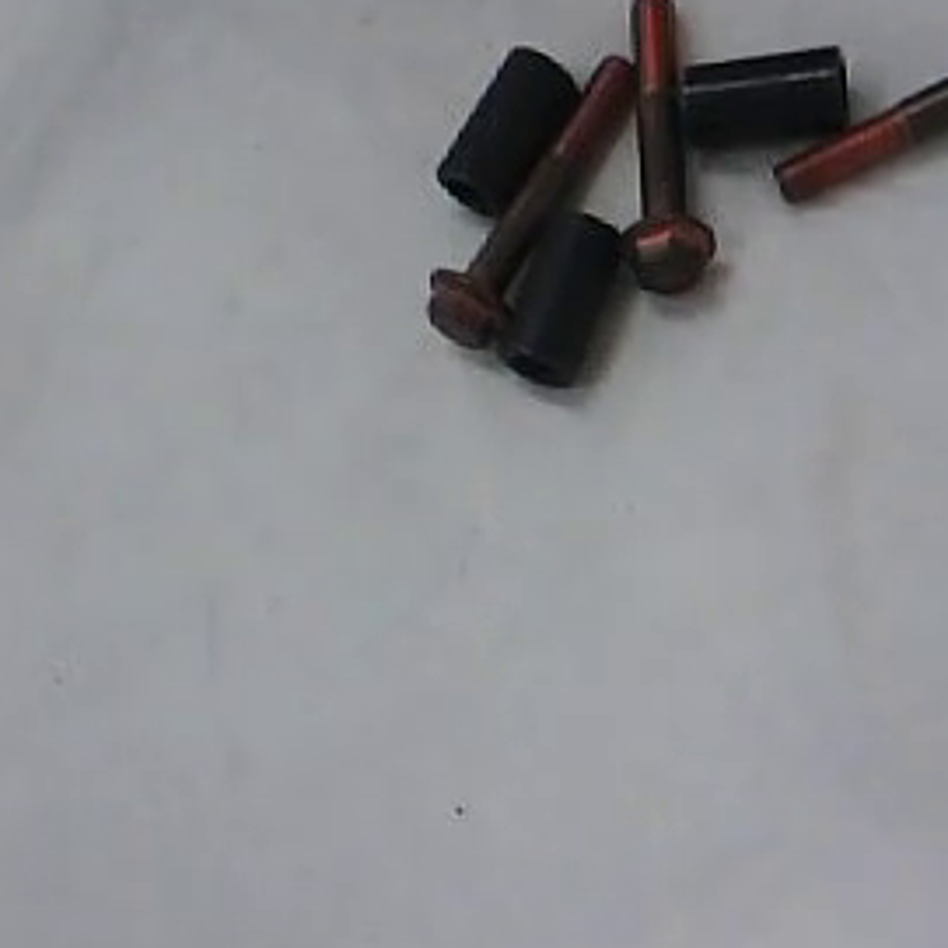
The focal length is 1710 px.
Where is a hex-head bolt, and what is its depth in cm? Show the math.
Location: (463, 299)
Opposite edges: (445, 337), (610, 56)
Size in pixels = sqrt((610 - 445)^2 + (337 - 56)^2) = 326 px
Real size: about 7.1 cm
Depth = focal length * real size / size in pixels = 1710 * 7.1 / 326 = 37.2 cm
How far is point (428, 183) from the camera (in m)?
0.378
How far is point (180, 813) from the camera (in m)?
0.350
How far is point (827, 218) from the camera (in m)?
0.356
